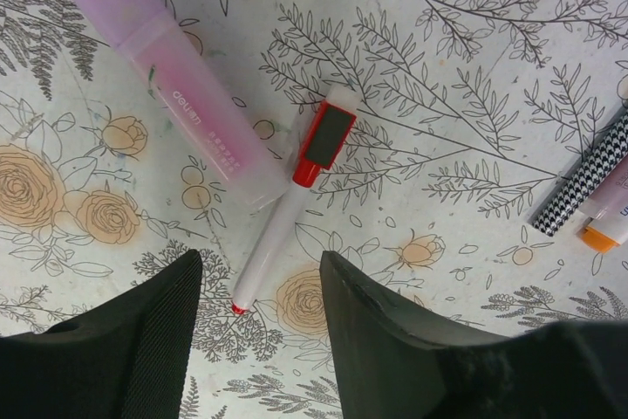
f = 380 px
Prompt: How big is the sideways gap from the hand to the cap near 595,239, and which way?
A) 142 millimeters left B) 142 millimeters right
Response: B)

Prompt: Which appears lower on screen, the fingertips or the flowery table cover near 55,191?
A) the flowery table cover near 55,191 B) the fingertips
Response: B)

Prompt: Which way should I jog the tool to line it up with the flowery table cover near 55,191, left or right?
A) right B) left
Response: B)

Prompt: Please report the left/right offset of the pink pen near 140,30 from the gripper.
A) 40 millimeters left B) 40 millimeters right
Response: A)

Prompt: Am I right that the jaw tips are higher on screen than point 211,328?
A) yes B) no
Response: A)

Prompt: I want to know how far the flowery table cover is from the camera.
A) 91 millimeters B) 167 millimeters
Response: B)

